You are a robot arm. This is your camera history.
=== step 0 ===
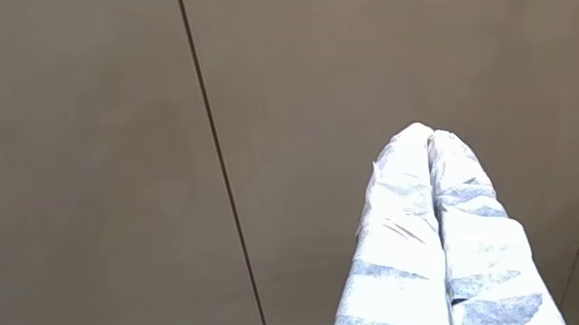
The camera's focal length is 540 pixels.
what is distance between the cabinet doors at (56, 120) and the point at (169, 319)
37.4 centimetres

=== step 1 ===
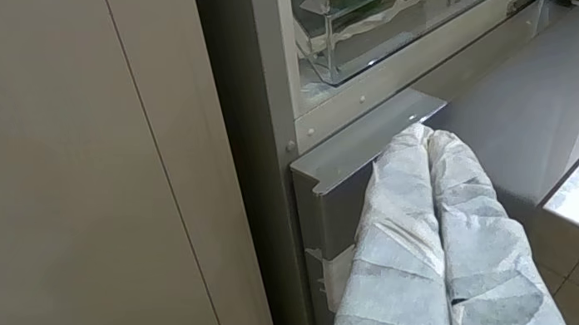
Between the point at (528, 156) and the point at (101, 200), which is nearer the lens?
the point at (101, 200)

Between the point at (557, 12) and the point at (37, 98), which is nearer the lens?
the point at (37, 98)

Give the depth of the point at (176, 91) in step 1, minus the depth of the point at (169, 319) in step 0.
-38.8 centimetres

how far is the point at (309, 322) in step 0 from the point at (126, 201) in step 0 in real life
34.4 centimetres

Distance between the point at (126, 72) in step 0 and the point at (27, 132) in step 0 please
13.9 centimetres

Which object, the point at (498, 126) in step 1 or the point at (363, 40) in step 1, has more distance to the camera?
the point at (498, 126) in step 1

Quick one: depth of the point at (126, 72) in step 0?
57.0 centimetres

